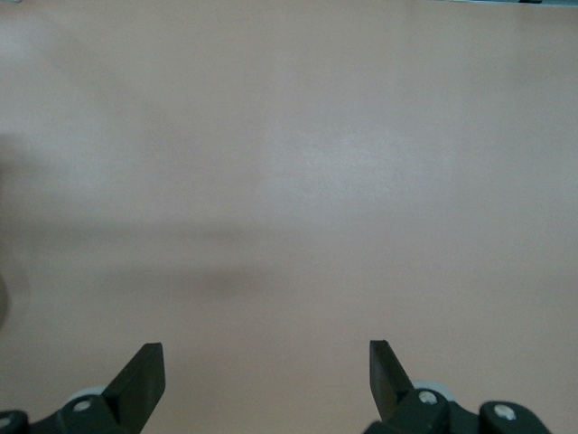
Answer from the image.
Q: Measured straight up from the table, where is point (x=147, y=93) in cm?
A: 0.0 cm
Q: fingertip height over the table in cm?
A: 45.0 cm
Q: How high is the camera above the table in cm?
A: 60.9 cm
